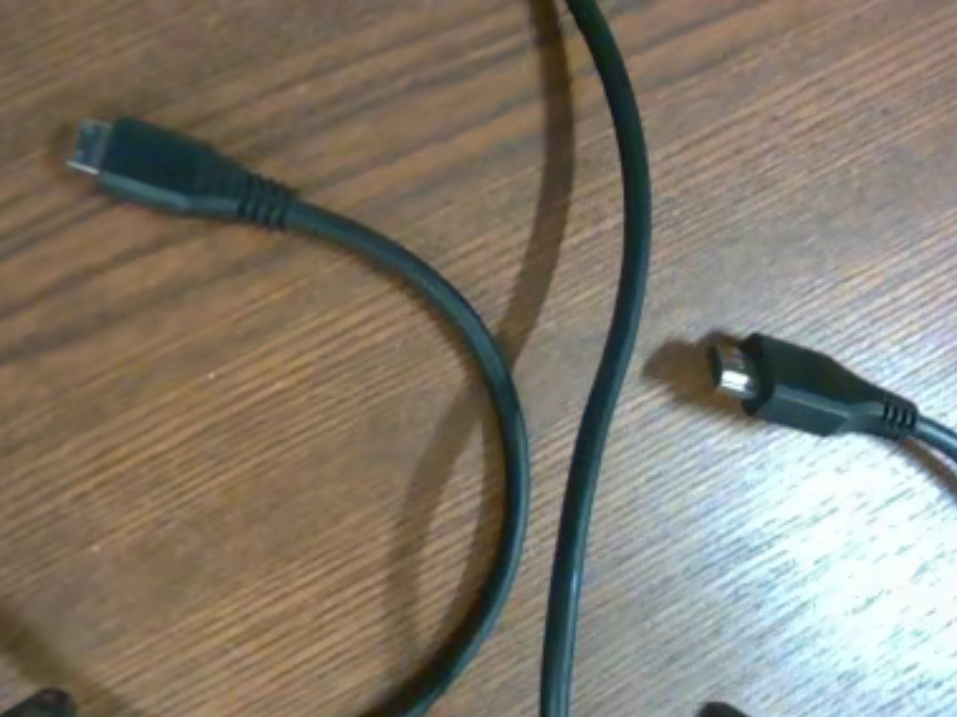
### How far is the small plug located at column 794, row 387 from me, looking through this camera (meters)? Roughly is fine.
roughly 0.18 m

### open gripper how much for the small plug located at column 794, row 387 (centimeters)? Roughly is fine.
roughly 2 cm

